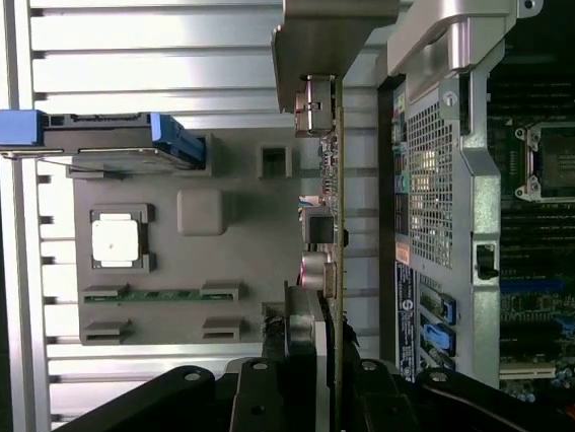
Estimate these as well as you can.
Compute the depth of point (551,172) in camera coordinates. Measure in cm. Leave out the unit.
37.1
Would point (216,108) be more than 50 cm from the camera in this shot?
No
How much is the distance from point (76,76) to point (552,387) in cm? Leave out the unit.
55.0
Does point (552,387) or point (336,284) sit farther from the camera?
point (552,387)
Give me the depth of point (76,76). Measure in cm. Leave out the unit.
38.8
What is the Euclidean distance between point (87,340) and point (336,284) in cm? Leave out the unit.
32.1
